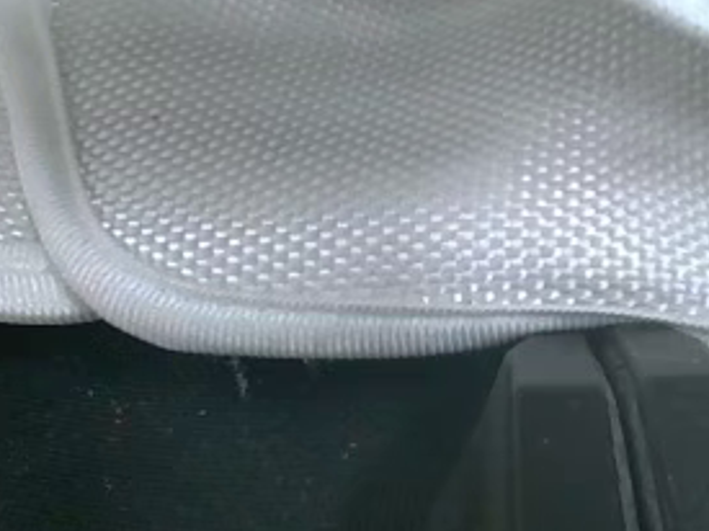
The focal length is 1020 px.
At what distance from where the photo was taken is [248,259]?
9.6cm

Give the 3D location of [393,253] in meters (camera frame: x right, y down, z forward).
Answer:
(0.004, -0.001, 0.092)

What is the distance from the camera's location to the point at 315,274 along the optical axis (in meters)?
0.093

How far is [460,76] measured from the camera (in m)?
0.101

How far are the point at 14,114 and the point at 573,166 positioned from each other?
59mm

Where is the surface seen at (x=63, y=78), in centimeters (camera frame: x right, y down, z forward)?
(-3.0, -1.9, 11.1)

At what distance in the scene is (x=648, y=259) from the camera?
8.6 centimetres

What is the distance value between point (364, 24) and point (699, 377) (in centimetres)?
5.6

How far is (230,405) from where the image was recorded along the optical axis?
0.099m

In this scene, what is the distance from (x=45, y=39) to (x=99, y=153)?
0.050 feet

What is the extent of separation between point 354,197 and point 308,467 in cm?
2.5

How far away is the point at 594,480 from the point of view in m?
0.061

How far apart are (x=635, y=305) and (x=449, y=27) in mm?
37

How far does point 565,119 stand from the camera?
95 mm

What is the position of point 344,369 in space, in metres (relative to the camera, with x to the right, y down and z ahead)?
(-0.001, 0.010, 0.097)

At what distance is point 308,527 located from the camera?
0.090m

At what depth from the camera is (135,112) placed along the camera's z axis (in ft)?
0.357

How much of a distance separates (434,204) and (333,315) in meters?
0.014
